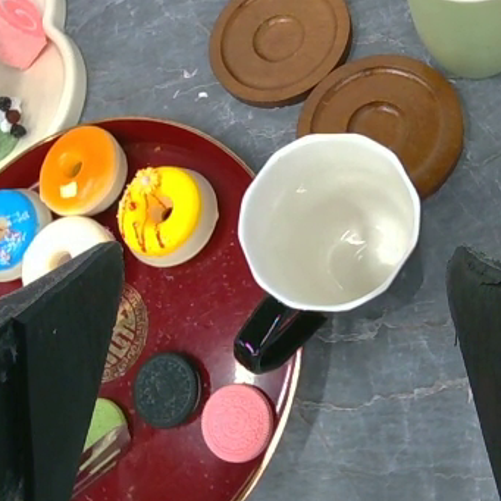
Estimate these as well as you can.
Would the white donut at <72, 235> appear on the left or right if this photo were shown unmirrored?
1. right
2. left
2.
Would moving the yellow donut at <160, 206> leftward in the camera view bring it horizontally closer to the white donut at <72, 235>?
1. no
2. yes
2.
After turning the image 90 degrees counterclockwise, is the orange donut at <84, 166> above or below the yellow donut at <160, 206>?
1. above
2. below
2.
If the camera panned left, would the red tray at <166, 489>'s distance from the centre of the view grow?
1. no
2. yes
1.
